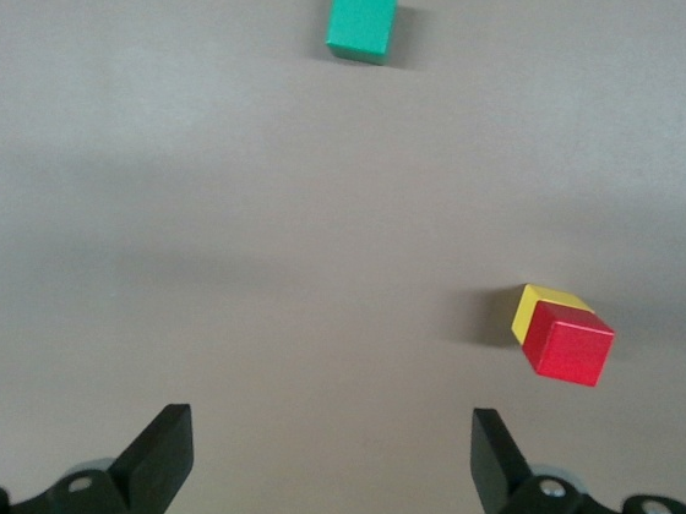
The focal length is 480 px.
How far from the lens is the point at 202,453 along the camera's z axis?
0.54 metres

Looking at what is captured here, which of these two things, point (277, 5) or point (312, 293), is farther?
point (312, 293)

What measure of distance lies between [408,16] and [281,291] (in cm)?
28.4

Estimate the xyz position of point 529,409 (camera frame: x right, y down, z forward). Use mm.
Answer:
(195, 159, 485)

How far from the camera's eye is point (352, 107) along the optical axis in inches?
17.17

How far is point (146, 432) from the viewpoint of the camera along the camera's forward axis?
131 millimetres

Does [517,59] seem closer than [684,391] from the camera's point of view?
Yes

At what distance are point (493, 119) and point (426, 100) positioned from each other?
0.06 m

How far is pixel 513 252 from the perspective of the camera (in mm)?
450

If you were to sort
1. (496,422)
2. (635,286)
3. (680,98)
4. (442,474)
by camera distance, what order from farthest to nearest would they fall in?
(442,474) → (635,286) → (680,98) → (496,422)

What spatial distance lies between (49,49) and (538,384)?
58.1 cm

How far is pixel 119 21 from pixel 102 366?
13.99 inches

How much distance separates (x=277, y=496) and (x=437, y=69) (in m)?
0.49

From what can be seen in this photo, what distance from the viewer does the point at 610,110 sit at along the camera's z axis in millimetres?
410

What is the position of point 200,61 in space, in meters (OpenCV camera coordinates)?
(-0.132, -0.181, 0.443)

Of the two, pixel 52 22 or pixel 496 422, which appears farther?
pixel 52 22

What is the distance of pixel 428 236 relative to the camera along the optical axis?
45.6cm

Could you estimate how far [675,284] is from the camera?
17.27 inches

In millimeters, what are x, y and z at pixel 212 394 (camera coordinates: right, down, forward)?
(-142, 150, 523)

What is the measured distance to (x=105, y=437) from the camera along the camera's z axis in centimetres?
55.3

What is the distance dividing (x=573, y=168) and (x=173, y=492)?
41.6 centimetres

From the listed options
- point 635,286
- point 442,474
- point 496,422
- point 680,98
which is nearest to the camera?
point 496,422

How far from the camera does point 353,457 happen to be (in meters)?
0.52
